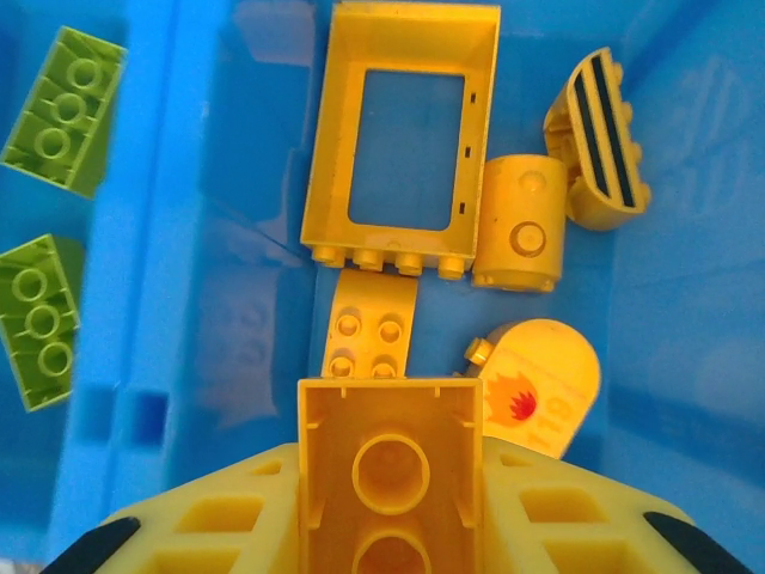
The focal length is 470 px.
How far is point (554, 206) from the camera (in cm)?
17.3
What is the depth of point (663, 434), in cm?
14.6
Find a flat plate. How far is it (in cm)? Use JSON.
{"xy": [373, 341], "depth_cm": 17.9}
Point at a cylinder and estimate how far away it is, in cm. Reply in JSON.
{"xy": [524, 239], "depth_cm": 17.1}
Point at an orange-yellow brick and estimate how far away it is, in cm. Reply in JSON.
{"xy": [390, 460], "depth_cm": 8.2}
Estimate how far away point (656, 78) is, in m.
0.166
